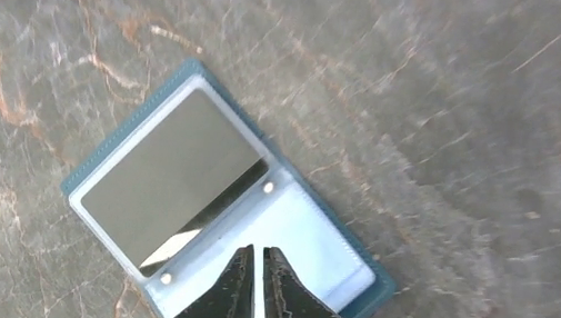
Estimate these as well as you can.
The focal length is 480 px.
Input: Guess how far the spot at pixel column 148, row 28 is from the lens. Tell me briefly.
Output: 0.268 m, roughly.
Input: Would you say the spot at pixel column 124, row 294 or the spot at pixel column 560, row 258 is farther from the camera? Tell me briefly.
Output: Looks like the spot at pixel column 124, row 294.
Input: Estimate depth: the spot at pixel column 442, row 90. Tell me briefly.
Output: About 0.237 m.
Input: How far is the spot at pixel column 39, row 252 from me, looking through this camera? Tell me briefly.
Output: Approximately 0.264 m.
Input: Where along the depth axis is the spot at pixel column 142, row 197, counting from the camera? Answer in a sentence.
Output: That's 0.240 m.
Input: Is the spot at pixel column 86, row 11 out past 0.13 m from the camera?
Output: yes
